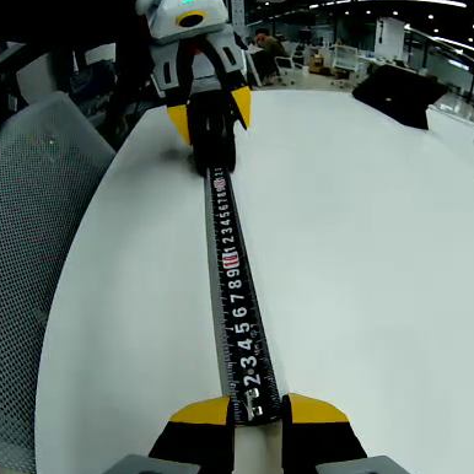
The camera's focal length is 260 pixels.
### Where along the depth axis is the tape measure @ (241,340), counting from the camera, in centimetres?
13.5 centimetres

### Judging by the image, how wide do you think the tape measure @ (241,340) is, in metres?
0.026 metres

